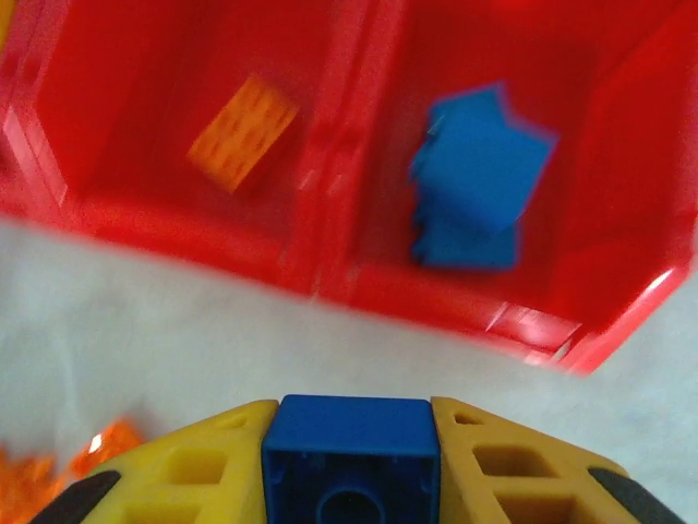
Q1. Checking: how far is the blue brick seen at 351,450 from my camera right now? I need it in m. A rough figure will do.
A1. I'd estimate 0.07 metres.

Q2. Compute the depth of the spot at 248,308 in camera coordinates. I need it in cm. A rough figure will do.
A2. It's about 22 centimetres away.

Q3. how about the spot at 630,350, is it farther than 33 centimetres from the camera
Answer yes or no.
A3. no

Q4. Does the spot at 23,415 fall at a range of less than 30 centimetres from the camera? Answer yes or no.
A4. yes

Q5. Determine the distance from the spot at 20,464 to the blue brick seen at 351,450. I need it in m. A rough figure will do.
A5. Looks like 0.22 metres.

